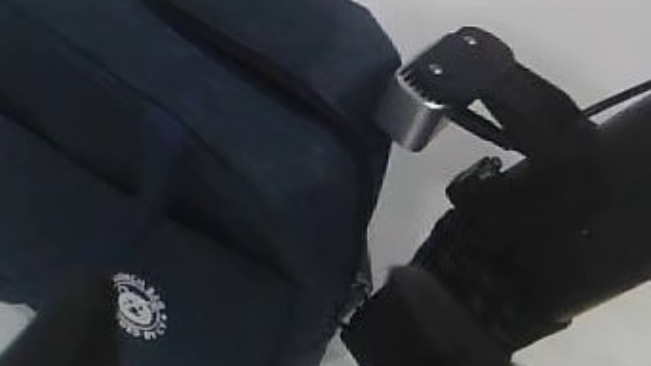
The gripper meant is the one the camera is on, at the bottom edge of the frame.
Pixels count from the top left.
How far is it from the fingertips to the bag located at column 136, row 79? Measure in centimetres. Leave out the unit.
=> 21.4
